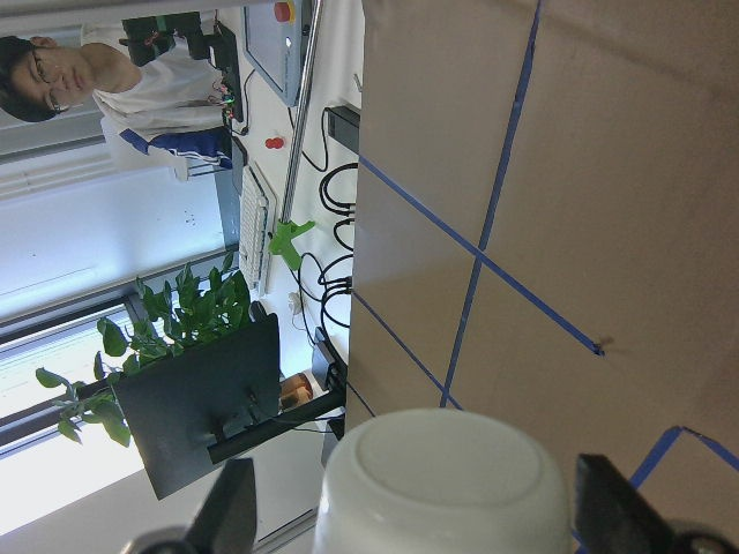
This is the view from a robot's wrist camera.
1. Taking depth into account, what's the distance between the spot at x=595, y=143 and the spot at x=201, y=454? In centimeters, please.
~106.7 centimeters.
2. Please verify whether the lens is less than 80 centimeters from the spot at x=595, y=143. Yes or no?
Yes.
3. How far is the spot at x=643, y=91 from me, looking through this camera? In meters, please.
~0.368 meters.
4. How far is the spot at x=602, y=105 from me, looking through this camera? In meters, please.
~0.398 meters.
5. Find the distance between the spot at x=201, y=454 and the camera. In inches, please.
~46.6 inches.
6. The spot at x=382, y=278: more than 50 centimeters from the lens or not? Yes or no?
Yes.
